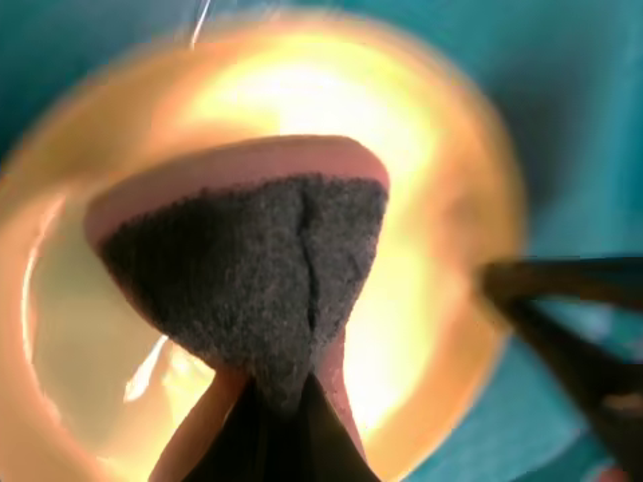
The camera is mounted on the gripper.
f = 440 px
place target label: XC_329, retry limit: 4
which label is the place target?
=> XC_329
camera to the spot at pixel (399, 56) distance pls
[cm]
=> 14.9
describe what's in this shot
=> A dark grey fuzzy piece with a pinkish edge is held over a shiny round yellow-orange dish on a blurry teal surface, with dark prongs at the right.
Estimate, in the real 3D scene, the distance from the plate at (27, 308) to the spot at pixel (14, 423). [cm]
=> 3.9
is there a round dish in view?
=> Yes, there's a round, yellowish dish.
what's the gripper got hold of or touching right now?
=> a dark grey fabric-like piece with pinkish edging
